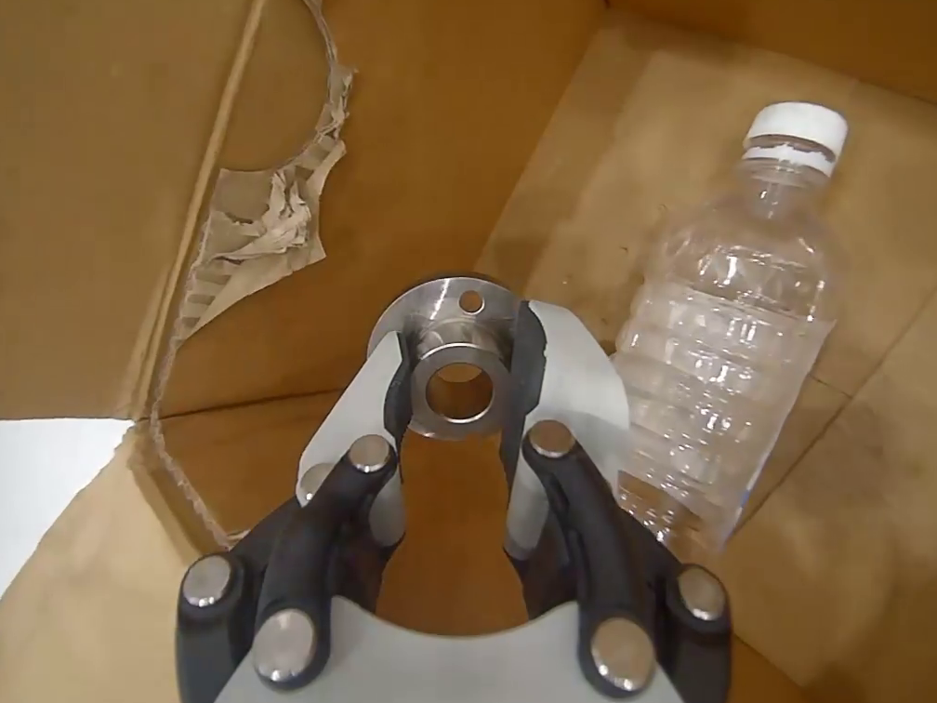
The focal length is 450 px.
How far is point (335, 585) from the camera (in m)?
0.068
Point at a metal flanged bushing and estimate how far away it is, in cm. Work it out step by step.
Location: (455, 324)
Edge pixels: (432, 436), (449, 277)
Apparent size = √((449 - 432)² + (436 - 277)²) = 160 px
Real size ≈ 4.7 cm
Distance = focal length · real size / apparent size = 450 · 4.7 / 160 = 13.2 cm
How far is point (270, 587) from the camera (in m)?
0.063
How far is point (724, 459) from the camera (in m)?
0.146
